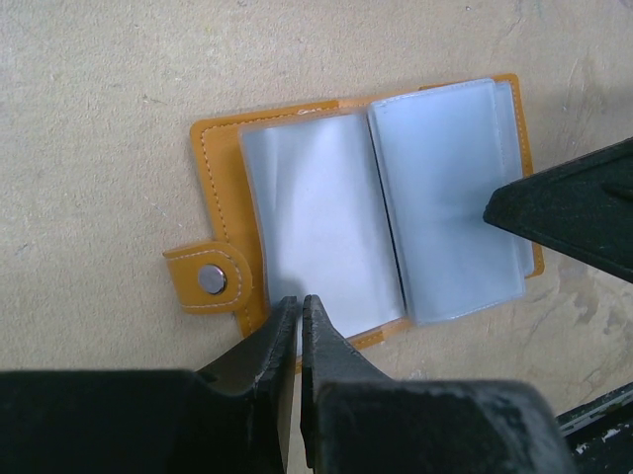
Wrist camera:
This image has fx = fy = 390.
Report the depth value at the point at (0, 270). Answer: about 119 mm
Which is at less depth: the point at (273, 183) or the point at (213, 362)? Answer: the point at (213, 362)
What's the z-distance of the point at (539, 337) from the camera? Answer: about 214 mm
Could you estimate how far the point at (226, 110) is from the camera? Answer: about 142 mm
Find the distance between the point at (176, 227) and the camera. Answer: about 138 mm
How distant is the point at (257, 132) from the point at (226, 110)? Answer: about 16 mm
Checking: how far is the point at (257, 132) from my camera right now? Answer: about 138 mm
